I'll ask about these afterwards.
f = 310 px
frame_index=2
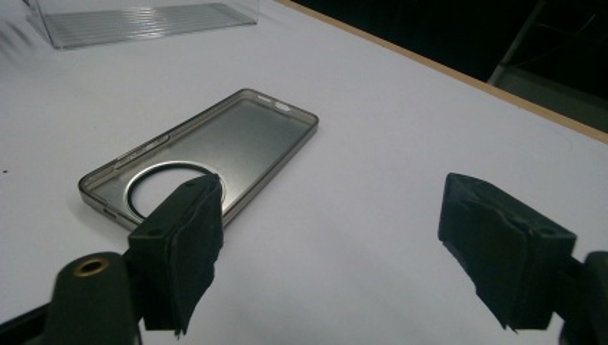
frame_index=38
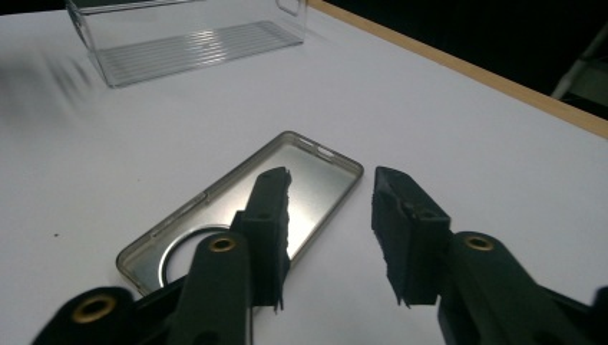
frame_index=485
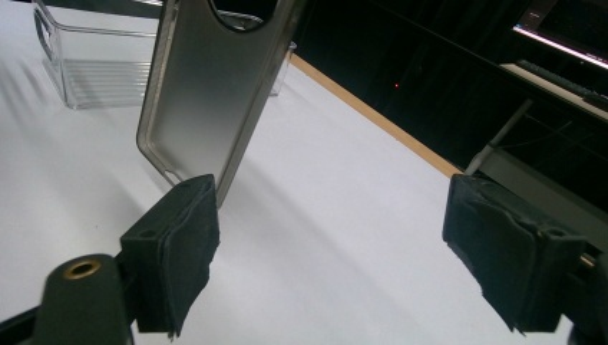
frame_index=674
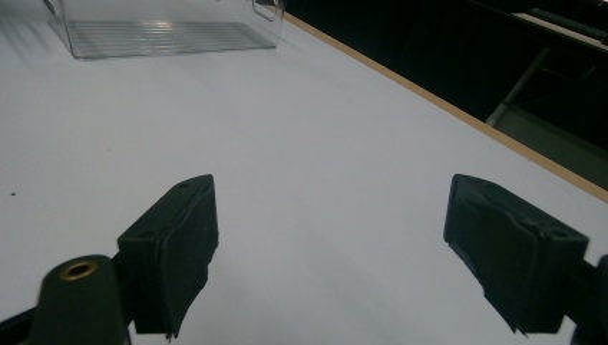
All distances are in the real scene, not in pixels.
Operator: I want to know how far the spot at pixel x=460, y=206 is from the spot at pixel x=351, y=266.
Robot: about 122 mm
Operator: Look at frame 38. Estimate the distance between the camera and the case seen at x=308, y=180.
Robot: about 242 mm
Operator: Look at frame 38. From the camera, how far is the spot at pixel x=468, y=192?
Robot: about 247 mm
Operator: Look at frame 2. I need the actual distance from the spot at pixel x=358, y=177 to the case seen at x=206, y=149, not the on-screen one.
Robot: about 112 mm
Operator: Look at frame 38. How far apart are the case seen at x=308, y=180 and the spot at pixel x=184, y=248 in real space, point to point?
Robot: about 101 mm
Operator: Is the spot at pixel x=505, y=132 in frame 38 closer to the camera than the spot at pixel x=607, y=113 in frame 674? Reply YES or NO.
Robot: YES
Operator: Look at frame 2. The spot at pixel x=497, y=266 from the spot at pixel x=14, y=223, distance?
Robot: about 211 mm
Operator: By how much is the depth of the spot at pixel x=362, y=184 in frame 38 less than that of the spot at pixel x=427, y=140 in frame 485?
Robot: 1769 mm
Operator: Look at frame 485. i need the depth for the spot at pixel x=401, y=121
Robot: about 2081 mm
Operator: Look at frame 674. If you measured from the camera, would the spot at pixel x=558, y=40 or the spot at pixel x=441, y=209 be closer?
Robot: the spot at pixel x=441, y=209
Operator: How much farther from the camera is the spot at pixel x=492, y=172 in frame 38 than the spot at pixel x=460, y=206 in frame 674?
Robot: 181 mm
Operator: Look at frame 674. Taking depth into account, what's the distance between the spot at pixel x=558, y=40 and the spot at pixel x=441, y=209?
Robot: about 947 mm
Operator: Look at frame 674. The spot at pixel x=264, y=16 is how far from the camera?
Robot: about 418 mm
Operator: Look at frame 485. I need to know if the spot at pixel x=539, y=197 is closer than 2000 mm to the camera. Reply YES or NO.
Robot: YES
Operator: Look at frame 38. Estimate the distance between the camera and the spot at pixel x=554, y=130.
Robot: about 324 mm
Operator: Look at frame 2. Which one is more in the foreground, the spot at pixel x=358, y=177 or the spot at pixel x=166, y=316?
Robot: the spot at pixel x=166, y=316
